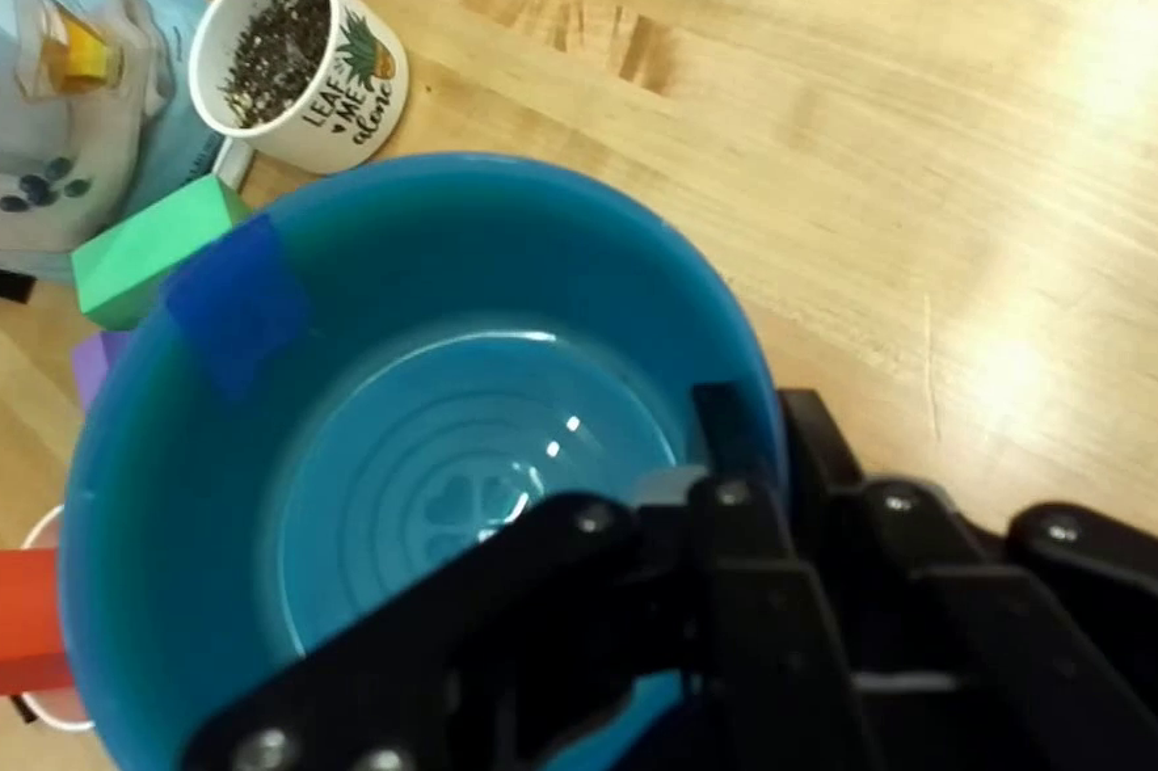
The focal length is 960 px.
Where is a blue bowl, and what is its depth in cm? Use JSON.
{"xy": [458, 401], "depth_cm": 21.2}
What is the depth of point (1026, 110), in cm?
31.9
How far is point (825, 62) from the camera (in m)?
0.35
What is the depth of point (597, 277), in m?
0.19
